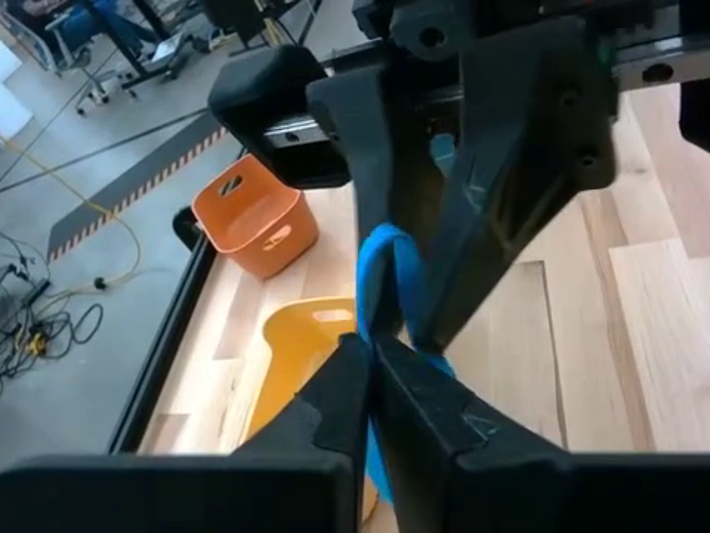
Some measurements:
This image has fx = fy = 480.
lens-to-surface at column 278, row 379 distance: 0.374 m
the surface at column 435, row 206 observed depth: 0.159 m
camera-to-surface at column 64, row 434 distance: 1.824 m
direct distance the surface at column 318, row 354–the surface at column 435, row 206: 0.262 m
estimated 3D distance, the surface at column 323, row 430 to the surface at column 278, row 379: 0.323 m
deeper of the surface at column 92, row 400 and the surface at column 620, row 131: the surface at column 92, row 400
